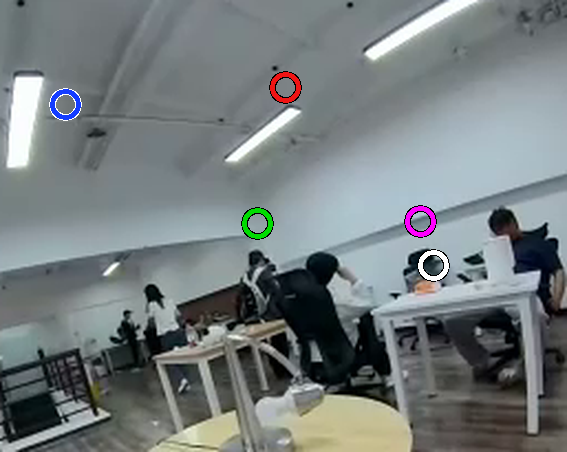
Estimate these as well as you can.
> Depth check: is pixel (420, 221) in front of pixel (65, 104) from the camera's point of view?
no
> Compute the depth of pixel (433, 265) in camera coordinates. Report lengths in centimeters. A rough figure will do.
About 420 cm.
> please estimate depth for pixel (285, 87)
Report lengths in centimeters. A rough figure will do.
It's about 427 cm away.
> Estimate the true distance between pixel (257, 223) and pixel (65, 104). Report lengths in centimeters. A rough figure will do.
They're about 377 cm apart.
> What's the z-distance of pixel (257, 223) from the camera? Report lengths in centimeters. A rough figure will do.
That's 626 cm.
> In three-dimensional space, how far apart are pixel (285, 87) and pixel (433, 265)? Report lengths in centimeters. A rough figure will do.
Close to 283 cm.
